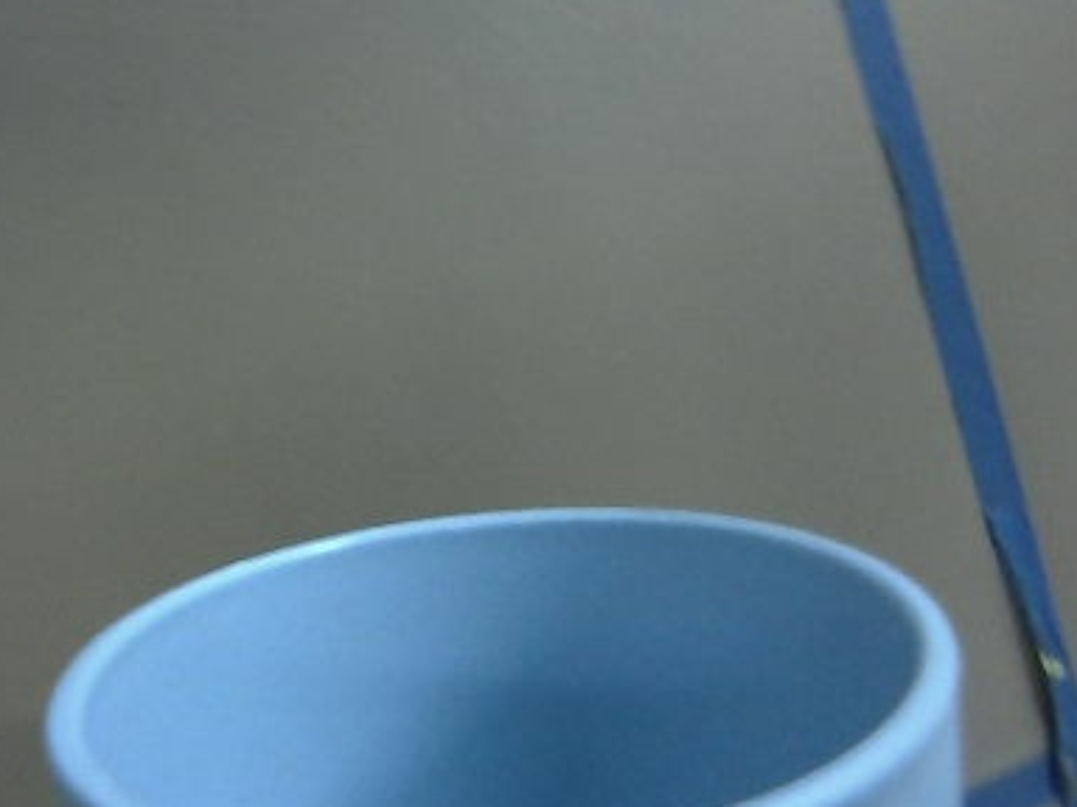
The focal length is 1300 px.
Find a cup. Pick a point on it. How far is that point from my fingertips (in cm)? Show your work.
Where the fingertips would meet: pixel (489, 801), depth ≈ 16.0 cm
Cup: pixel (520, 755), depth ≈ 14.3 cm
Ahead = object depth - fingertip depth = 14.3 - 16.0 = -1.7 cm
Right of the fingertips ≈ 0.2 cm
Down from the fingertips ≈ -1.1 cm
Straight-line distance = √(ahead² + right² + down²) = √((-1.7)² + 0.2² + (-1.1)²) = 2.0 cm
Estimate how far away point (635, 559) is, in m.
0.152
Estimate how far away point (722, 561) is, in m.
0.152
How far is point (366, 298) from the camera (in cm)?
21.0
